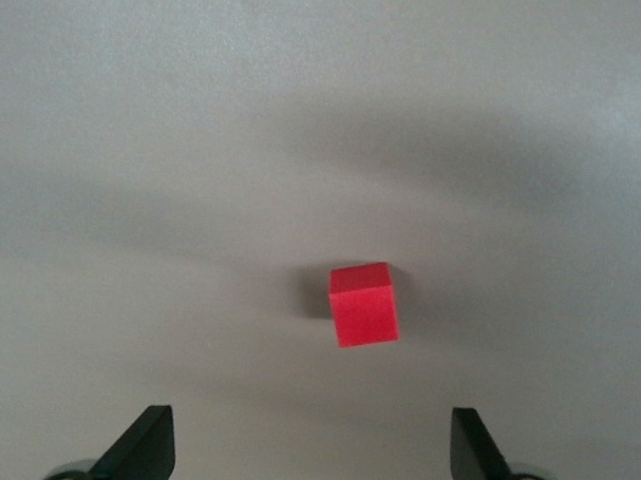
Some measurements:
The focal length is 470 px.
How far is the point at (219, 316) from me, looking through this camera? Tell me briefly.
28.7 cm, roughly.
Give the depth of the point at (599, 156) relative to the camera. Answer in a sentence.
It's 24.5 cm away.
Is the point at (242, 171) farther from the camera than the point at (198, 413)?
No
